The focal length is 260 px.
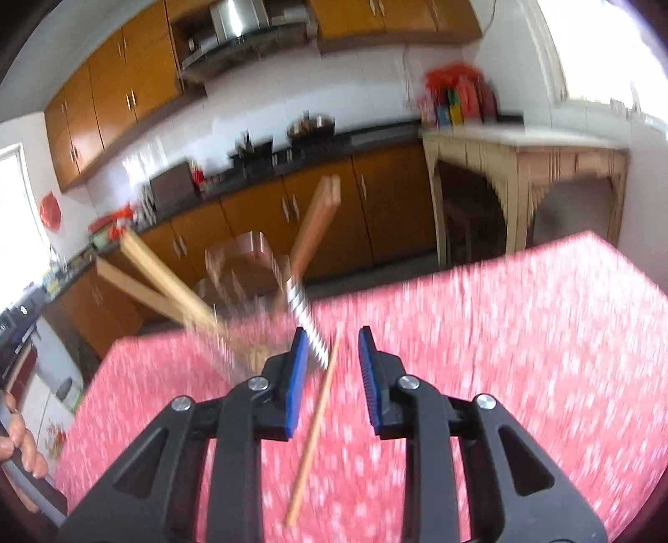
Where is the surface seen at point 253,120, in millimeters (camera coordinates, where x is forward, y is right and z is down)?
(1524, -566, -1079)

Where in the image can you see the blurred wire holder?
(246,293)

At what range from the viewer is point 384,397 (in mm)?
74

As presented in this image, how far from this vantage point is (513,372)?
0.742 ft

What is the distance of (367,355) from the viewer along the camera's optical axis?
9.6 centimetres

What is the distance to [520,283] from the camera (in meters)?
0.337

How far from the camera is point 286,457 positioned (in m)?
0.217

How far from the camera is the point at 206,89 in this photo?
4.440 feet

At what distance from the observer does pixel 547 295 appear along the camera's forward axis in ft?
0.974

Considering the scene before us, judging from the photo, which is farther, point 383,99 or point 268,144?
point 383,99

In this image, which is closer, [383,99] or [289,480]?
[289,480]

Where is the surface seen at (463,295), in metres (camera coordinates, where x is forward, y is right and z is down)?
(0.357, 0.200, 0.036)

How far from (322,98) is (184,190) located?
1218 mm

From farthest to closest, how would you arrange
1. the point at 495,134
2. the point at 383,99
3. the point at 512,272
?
the point at 383,99 → the point at 495,134 → the point at 512,272

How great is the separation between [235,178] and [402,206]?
1.035m

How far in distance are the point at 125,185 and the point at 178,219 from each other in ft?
3.621

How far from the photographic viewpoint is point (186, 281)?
4.984 ft

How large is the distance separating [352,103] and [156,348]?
179.6 centimetres

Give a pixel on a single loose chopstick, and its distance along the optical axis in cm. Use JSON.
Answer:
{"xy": [315, 426], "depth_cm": 23.9}
